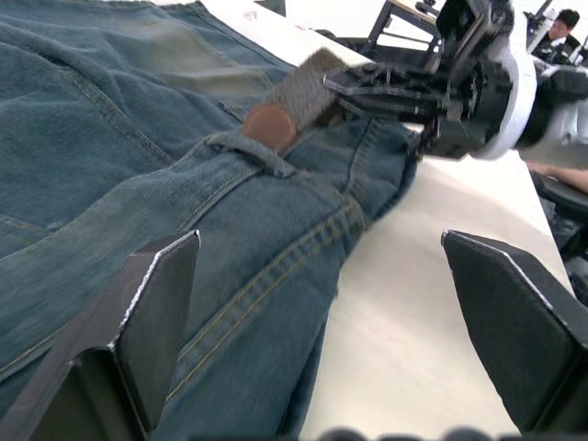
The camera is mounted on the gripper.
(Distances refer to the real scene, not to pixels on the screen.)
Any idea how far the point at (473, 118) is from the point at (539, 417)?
Around 7.3 in.
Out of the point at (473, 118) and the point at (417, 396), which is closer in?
The point at (417, 396).
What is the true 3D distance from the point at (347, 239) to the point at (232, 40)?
Around 13.3 in.
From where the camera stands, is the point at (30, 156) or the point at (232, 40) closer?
The point at (30, 156).
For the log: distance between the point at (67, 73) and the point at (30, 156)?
Around 3.2 in.
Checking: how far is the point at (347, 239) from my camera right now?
Around 8.0 in.
